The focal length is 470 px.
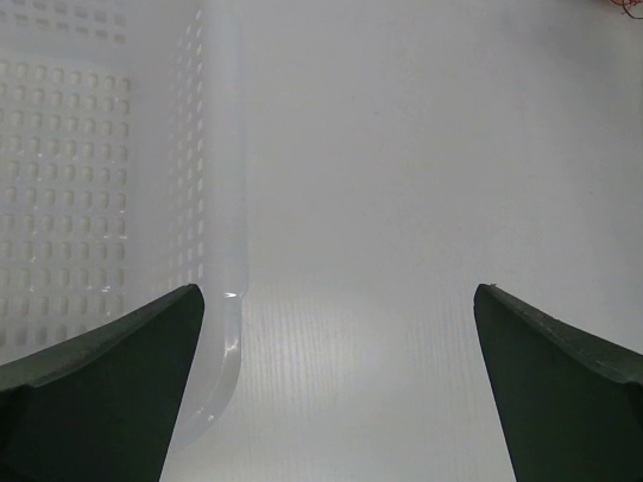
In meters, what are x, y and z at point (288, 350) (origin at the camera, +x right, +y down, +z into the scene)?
(-0.022, 0.074, 0.317)

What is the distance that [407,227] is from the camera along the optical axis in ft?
1.226

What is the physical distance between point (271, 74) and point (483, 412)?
1.025 ft

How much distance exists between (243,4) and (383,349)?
0.285m

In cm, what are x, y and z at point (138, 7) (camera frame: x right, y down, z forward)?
(-10.9, -13.9, 28.0)

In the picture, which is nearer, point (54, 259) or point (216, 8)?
point (216, 8)

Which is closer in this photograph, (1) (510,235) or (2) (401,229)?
(2) (401,229)

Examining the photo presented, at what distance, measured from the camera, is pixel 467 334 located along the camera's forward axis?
1.227ft

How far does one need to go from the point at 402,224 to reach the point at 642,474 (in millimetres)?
311

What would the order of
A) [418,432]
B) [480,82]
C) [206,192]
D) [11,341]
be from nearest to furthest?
[206,192] → [11,341] → [418,432] → [480,82]

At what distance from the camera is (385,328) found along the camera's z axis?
13.67 inches

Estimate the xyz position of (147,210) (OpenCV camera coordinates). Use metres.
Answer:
(-0.106, -0.019, 0.289)

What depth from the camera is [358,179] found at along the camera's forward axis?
367mm

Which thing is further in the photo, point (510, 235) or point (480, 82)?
point (480, 82)

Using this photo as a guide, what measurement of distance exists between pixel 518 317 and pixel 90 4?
293 mm

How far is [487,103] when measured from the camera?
0.441 meters

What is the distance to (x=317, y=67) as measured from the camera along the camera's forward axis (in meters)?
0.376

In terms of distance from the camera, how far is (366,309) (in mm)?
345

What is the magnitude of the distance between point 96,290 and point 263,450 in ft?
0.467

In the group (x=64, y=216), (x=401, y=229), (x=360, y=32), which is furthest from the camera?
(x=360, y=32)

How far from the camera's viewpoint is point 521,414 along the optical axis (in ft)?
0.363

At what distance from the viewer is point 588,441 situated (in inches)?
3.13

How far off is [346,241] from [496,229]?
0.488 feet
